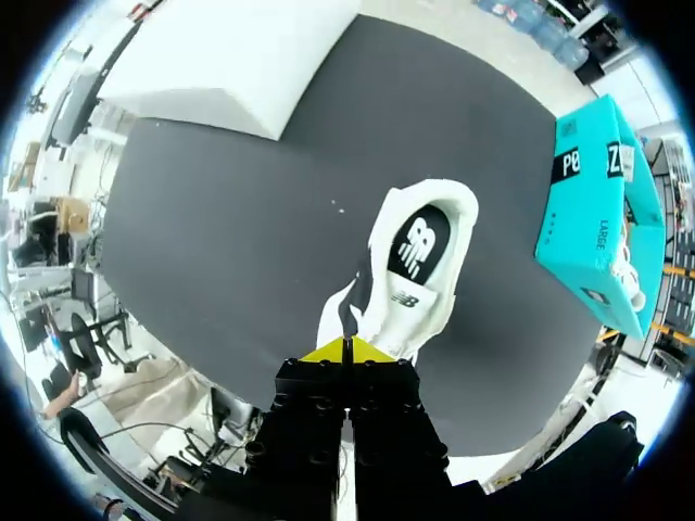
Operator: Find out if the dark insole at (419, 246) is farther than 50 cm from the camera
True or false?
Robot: false
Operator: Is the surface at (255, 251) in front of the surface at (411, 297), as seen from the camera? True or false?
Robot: false
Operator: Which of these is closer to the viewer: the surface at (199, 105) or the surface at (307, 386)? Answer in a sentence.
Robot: The closer one is the surface at (307, 386).
